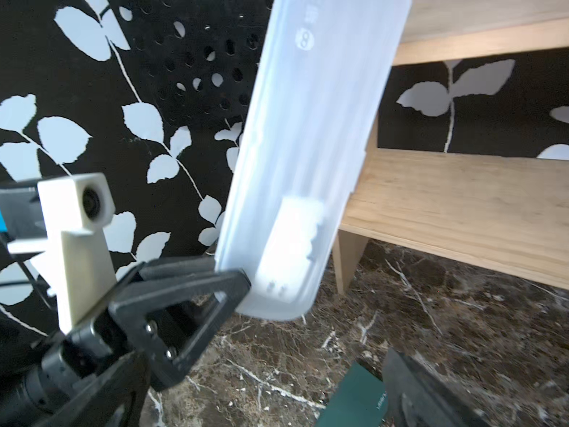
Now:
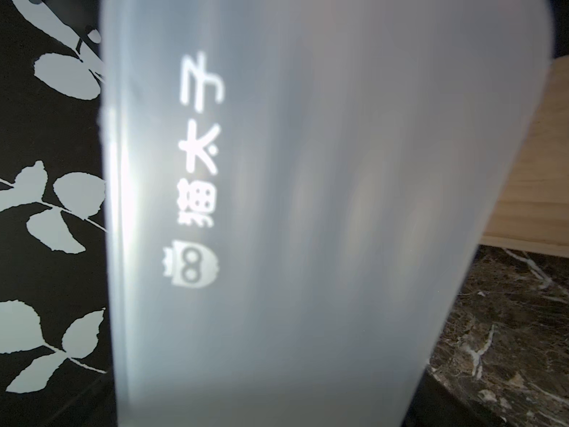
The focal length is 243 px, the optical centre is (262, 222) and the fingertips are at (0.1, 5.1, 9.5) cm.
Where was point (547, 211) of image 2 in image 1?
[410, 224]
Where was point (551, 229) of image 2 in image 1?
[411, 233]
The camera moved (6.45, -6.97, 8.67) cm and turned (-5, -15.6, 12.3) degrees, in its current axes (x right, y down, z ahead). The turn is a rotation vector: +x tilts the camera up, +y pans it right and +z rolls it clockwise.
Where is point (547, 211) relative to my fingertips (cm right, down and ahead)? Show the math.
Match in image 1: (410, 224)
Lens distortion: small
Corrected for the turn = (410, 224) rotated by (5, 15.6, -12.3) degrees = (517, 152)
Disparity in y = 152 − 211 = -59 px
Pixels from centre = 152 − 222 = -70 px
Depth = (focal length × move down − pixels from centre × move ahead) / disparity = (243 × (-6.97) − (-70) × 8.67) / (-59) = (-1693.71 − (-606.9)) / (-59) = -1086.81 / (-59) = 18.4 cm
Right of the camera = (x − centre x) × depth / focal length = (547 − 262) × 18.4 / 243 = 21.6 cm
Down from the camera = (y − centre y) × depth / focal length = (211 − 222) × 18.4 / 243 = -0.8 cm
From the fingertips = (right, down, depth) − fingertips = (21.6, -0.8, 18.4) − (0.1, 5.1, 9.5) = (21.5, -5.9, 8.9) cm
Between the fingers? no
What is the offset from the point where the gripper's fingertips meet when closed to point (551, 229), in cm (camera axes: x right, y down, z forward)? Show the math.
Match in image 1: (411, 233)
Lens distortion: small
Corrected for the turn = (411, 233) rotated by (5, 15.6, -12.3) degrees = (521, 163)
Disparity in y = 163 − 229 = -66 px
Pixels from centre = 163 − 222 = -59 px
Depth = (focal length × move down − pixels from centre × move ahead) / disparity = (243 × (-6.97) − (-59) × 8.67) / (-66) = (-1693.71 − (-511.53)) / (-66) = -1182.18 / (-66) = 17.9 cm
Right of the camera = (x − centre x) × depth / focal length = (551 − 262) × 17.9 / 243 = 21.3 cm
Down from the camera = (y − centre y) × depth / focal length = (229 − 222) × 17.9 / 243 = 0.5 cm
From the fingertips = (right, down, depth) − fingertips = (21.3, 0.5, 17.9) − (0.1, 5.1, 9.5) = (21.2, -4.6, 8.4) cm
Between the fingers? no
